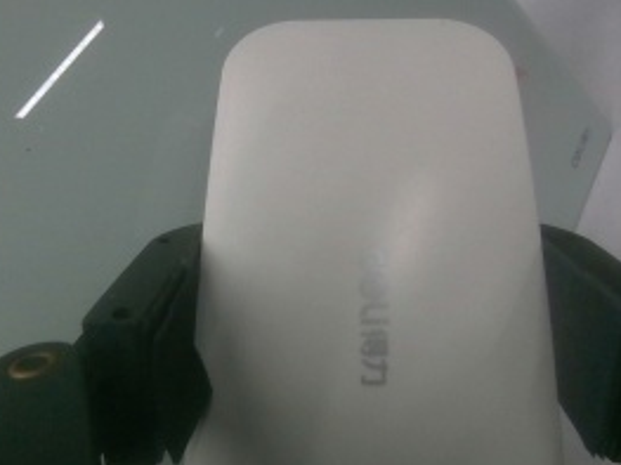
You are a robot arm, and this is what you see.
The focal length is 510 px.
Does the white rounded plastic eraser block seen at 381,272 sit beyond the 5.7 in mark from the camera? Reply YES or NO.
NO
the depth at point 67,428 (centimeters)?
5.3
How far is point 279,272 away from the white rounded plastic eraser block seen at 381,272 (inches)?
0.6
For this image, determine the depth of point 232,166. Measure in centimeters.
8.3
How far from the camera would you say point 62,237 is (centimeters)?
11.7
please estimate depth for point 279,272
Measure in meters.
0.076
